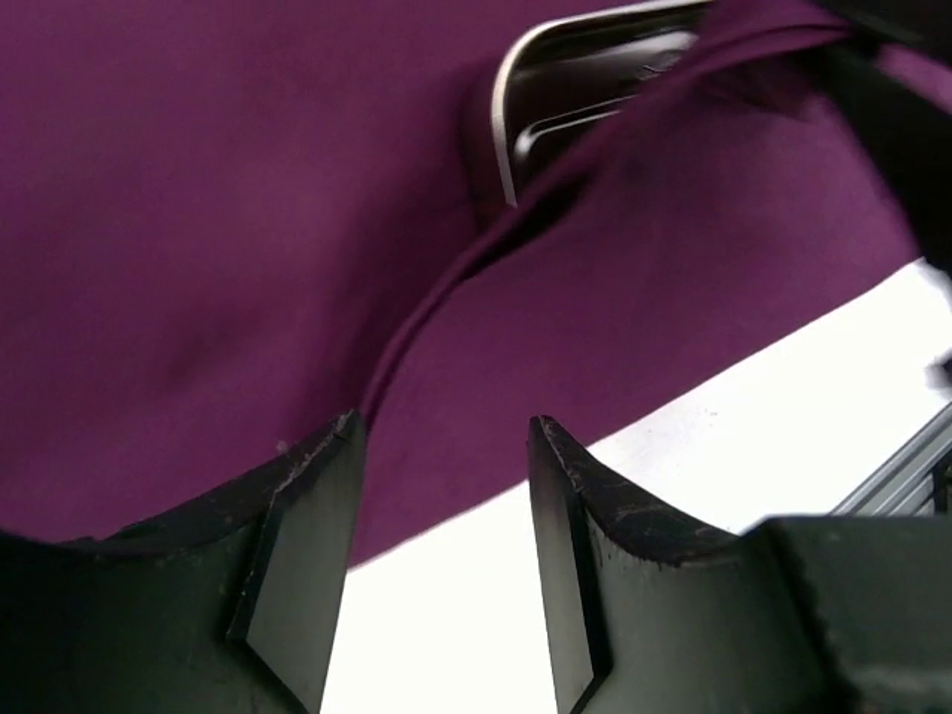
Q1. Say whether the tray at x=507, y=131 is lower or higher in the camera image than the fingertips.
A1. In the camera image, the tray at x=507, y=131 appears higher than the fingertips.

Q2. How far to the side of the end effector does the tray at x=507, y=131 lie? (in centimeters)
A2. 2.0 cm right or so.

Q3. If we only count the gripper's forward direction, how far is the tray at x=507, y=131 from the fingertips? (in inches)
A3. Around 4.5 in to go.

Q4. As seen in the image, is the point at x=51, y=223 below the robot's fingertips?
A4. No.

